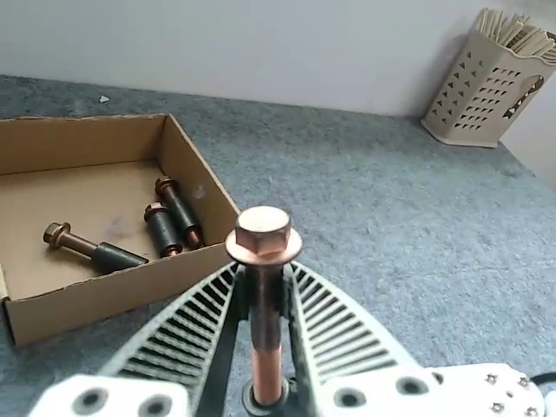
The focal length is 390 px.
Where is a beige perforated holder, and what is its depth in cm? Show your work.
Position in the image: (487, 82)
Edges: (460, 144), (512, 52)
Span in pixels = sqrt((512 - 460)^2 + (144 - 52)^2) = 106 px
True span: about 15.4 cm
Depth = focal length * true span / span in pixels = 390 * 15.4 / 106 = 56.7 cm
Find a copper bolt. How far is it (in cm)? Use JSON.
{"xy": [263, 300], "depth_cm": 11.2}
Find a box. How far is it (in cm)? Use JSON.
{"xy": [103, 291], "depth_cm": 23.1}
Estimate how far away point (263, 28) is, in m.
0.470
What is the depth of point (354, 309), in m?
0.101
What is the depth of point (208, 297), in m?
0.110
